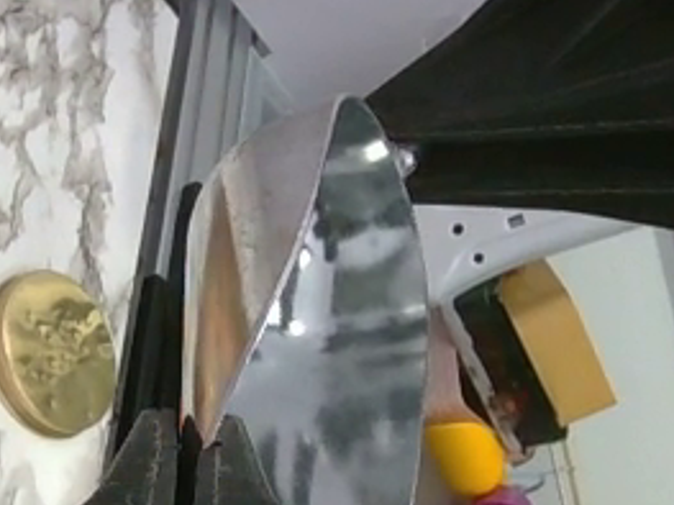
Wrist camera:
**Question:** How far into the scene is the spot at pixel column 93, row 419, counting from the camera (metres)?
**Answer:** 0.492 metres

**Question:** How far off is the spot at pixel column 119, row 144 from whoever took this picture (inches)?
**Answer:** 24.1 inches

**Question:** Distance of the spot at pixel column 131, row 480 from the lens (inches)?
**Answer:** 4.3 inches

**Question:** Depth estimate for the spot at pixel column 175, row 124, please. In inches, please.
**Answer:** 26.9 inches

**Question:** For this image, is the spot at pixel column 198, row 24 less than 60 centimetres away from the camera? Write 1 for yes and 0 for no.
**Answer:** 0

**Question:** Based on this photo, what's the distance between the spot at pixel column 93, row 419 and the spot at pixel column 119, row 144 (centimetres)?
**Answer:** 19.2 centimetres

